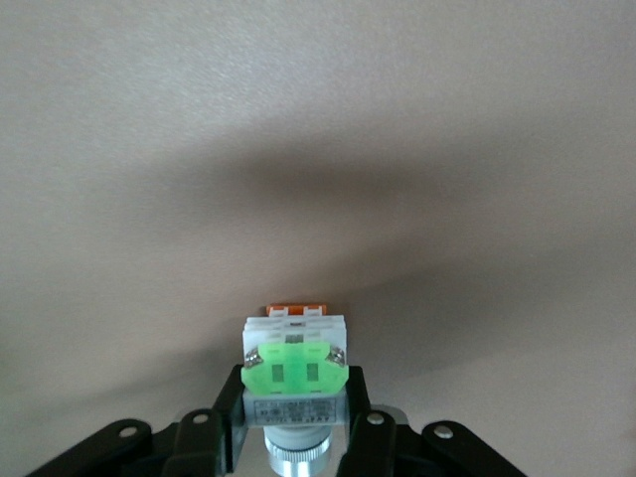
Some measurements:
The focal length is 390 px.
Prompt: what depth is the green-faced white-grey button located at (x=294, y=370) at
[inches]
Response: 5.4 in

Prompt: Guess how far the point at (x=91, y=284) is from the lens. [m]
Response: 0.151 m

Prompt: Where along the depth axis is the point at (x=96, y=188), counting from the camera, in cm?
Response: 14.1 cm

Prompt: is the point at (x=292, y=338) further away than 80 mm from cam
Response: Yes

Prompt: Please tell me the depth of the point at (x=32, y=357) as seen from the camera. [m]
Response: 0.158 m

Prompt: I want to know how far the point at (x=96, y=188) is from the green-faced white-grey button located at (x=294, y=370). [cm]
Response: 9.8 cm

